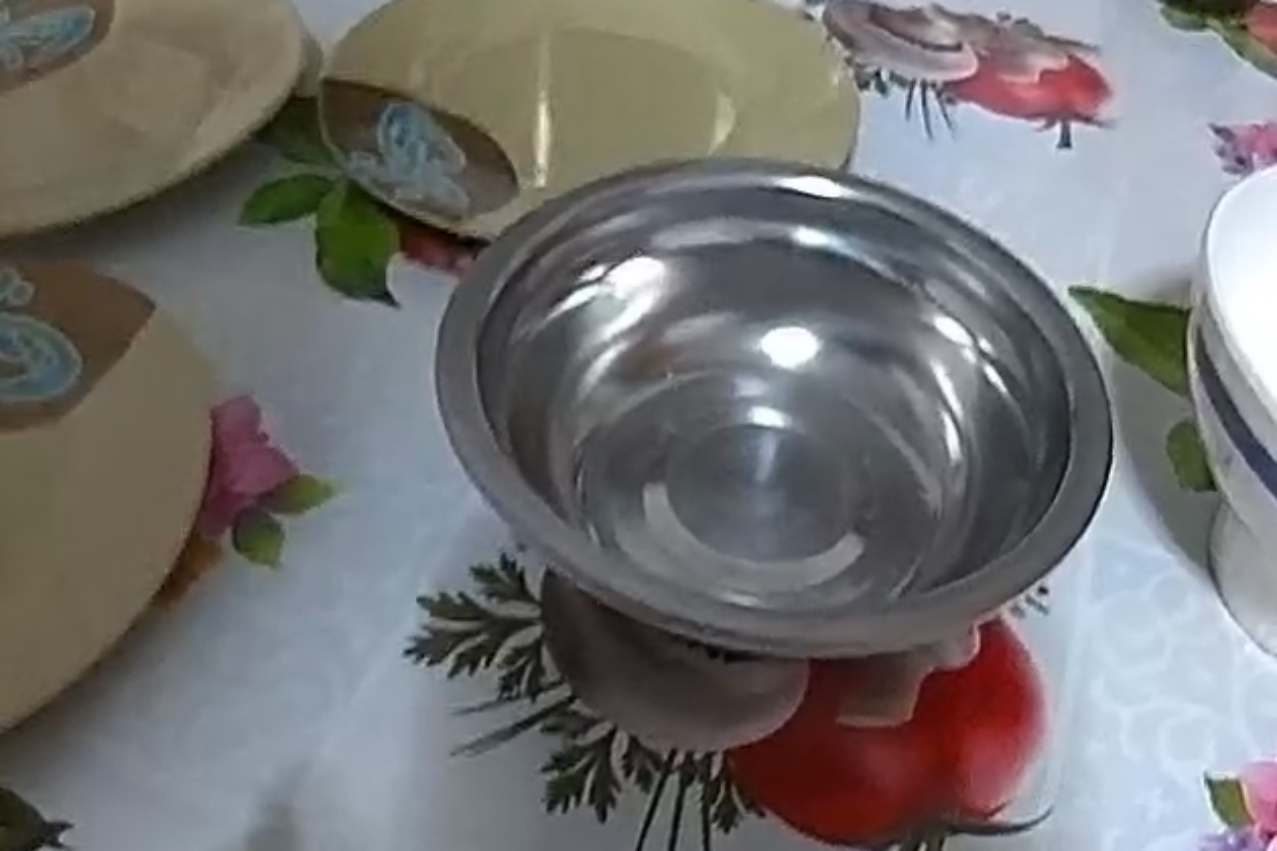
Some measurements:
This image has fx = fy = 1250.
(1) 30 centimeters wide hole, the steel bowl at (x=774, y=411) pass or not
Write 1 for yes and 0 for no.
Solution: 1
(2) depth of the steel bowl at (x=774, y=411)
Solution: 274 millimeters
